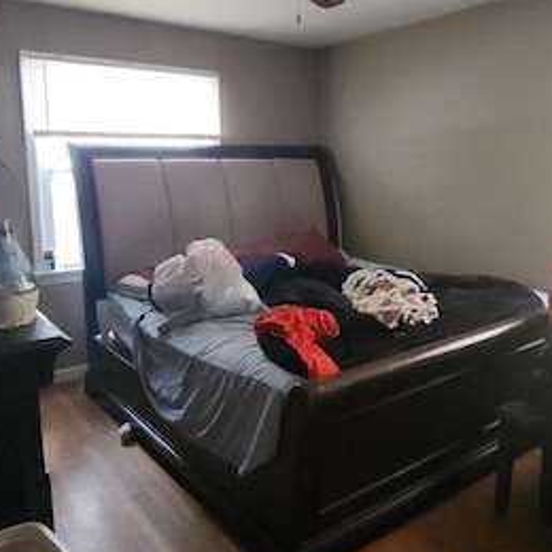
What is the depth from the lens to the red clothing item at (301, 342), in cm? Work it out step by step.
Opposite edges: (254, 333), (339, 333)
Physical size across the line of sight ≈ 33.2 cm
Size in the image = 339 − 254 = 85 px
Focal length ≈ 530 px
Distance = focal length × physical size ÷ size in the image = 530 × 33.2 ÷ 85 = 207.0 cm
